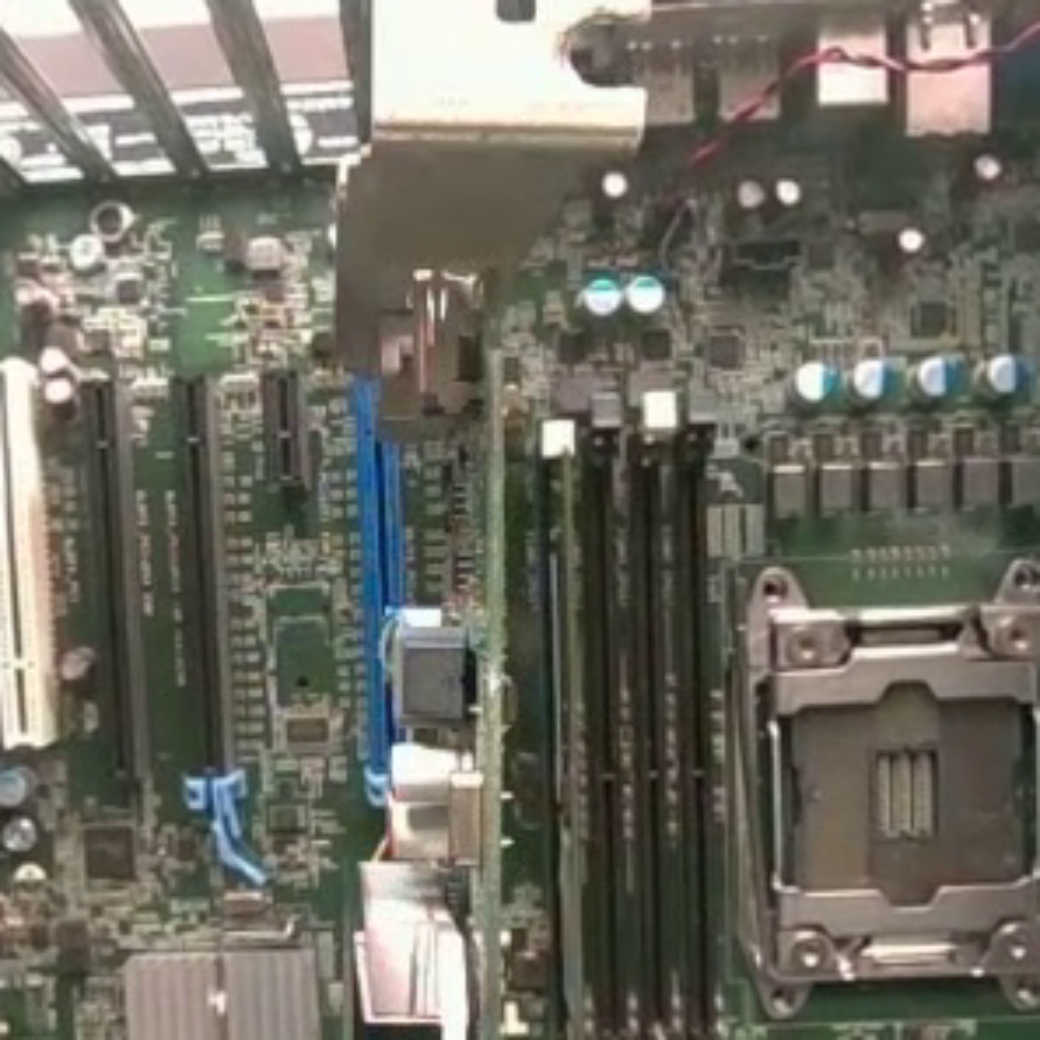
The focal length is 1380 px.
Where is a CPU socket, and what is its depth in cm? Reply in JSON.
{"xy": [898, 761], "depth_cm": 30.9}
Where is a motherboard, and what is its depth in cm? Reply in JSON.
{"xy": [898, 530], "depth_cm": 30.6}
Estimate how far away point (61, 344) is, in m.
0.312
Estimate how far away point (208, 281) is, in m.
0.310
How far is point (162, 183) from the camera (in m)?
0.309
